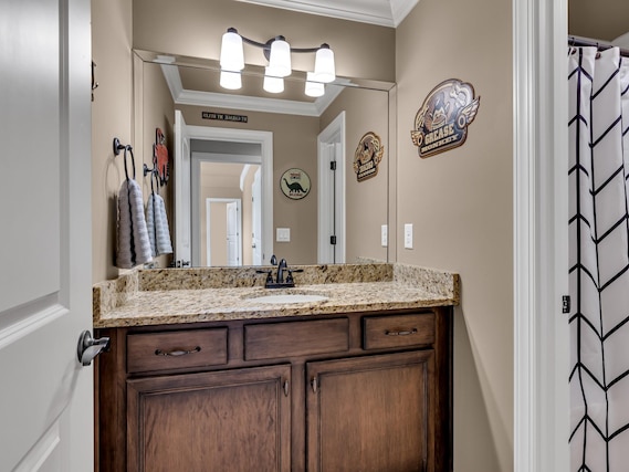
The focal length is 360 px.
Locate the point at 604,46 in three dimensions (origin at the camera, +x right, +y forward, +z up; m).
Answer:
(1.20, 1.43, 0.78)

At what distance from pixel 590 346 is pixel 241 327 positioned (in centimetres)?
135

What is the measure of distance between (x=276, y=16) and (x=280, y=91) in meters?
0.37

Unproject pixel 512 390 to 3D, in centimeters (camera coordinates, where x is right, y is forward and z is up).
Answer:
(70, 124, -55)

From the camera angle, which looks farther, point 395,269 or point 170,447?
point 395,269

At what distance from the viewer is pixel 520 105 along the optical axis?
3.87 ft

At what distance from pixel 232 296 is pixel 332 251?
652 millimetres

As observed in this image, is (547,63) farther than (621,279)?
No

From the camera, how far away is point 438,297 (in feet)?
4.99

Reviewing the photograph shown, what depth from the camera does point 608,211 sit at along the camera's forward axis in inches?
53.8

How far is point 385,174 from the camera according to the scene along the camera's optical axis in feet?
6.79

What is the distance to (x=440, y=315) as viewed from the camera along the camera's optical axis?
154cm

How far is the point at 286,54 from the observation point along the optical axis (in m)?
1.86

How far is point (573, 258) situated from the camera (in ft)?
4.45

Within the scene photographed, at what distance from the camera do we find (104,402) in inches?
48.3

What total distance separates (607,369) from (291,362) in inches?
49.3

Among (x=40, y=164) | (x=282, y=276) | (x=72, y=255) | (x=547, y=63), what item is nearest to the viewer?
(x=40, y=164)

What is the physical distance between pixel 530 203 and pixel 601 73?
731 millimetres

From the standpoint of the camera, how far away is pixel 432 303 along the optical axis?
4.92 feet

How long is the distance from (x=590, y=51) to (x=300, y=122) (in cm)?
135

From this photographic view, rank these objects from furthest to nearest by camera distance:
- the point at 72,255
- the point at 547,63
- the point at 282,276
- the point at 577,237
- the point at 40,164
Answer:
the point at 282,276 → the point at 577,237 → the point at 547,63 → the point at 72,255 → the point at 40,164

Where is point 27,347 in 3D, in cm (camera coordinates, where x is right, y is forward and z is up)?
(-45, 57, -17)

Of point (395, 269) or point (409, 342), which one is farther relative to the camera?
point (395, 269)
